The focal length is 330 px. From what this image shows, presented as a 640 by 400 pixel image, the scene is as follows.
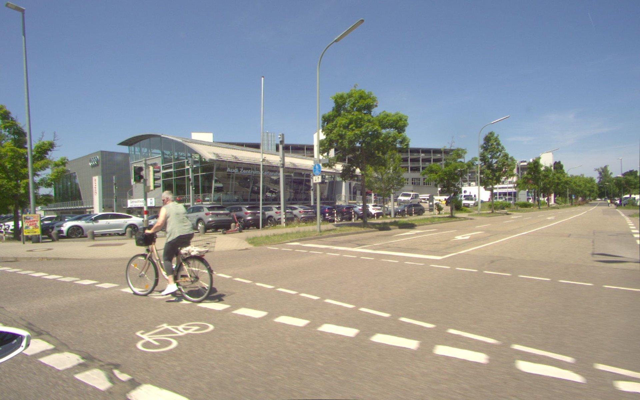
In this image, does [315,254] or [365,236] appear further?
[365,236]

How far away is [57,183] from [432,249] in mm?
19286

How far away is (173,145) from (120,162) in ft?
78.9

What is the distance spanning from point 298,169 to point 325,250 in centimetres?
3640

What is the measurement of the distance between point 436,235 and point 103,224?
60.1 feet

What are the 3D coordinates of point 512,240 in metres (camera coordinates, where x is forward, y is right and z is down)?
(13.76, 8.07, 1.39)

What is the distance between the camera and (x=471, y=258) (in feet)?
30.5

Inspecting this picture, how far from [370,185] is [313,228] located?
37.2 feet

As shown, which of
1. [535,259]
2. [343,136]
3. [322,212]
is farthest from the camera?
[322,212]

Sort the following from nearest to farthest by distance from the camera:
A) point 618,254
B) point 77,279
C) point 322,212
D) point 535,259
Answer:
point 77,279 < point 535,259 < point 618,254 < point 322,212

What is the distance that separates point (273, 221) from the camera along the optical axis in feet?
75.8

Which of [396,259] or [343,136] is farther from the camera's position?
[343,136]

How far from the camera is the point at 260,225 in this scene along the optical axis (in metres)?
21.8

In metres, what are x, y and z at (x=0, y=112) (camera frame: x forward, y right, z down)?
(16.69, -16.33, -4.57)

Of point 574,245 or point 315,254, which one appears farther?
point 574,245

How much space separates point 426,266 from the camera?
8.12m

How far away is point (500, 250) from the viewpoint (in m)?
10.9

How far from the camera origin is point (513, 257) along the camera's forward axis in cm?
945

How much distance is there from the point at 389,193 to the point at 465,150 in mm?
7308

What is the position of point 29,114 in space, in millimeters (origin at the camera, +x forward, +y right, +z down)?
(14630, -13017, -3927)

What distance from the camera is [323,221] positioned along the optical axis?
22978 millimetres

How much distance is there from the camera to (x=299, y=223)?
21300mm

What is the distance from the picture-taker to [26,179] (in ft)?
57.7
